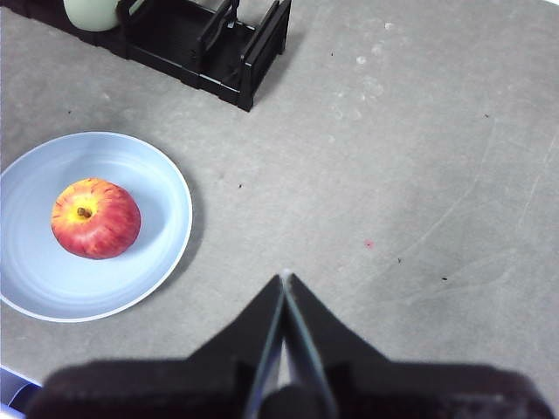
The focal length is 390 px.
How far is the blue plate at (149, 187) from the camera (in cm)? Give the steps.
Real size ≈ 19.7 cm
Edges: (96, 132), (96, 319)
Apparent size = 319 - 132 = 187 px
Depth = focal length · real size / apparent size = 390 · 19.7 / 187 = 41.1 cm
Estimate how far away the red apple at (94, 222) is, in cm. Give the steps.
Real size ≈ 6.9 cm
Edges: (78, 255), (114, 183)
Apparent size = √((114 - 78)² + (255 - 183)²) = 80 px
Depth = focal length · real size / apparent size = 390 · 6.9 / 80 = 33.6 cm
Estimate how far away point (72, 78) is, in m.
0.479
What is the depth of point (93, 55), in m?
0.496
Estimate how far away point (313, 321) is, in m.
0.095
